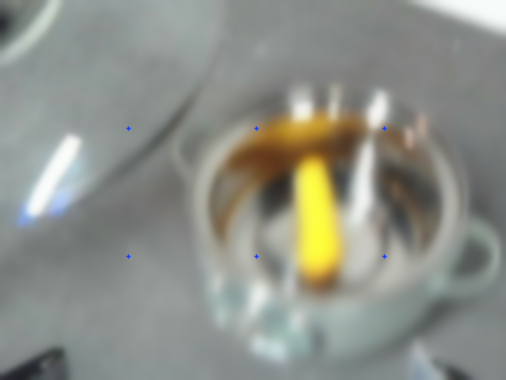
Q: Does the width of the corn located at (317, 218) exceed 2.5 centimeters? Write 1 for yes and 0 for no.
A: 1
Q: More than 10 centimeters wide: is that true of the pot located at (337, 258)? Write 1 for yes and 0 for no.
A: 1
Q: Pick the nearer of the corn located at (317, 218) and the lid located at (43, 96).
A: The corn
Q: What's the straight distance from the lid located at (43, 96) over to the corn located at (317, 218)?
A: 44.9 centimeters
